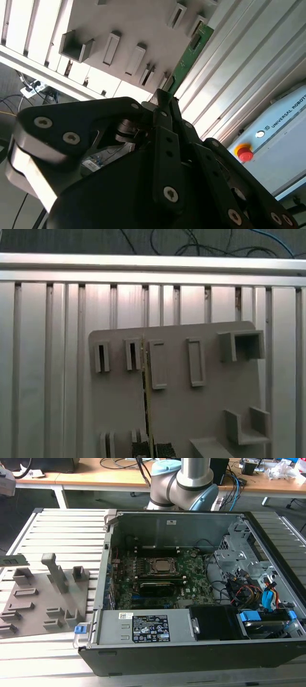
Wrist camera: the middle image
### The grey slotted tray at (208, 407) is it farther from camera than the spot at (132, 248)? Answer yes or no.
No

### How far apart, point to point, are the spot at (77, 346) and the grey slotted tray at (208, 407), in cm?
My estimate is 17.9 centimeters.

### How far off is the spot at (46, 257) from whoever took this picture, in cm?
I'd say 35.9 centimeters.

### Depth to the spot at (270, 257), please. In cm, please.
Close to 127.1 centimeters.

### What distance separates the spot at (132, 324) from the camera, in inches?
Maybe 14.6 inches.

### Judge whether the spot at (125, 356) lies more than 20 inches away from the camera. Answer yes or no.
No

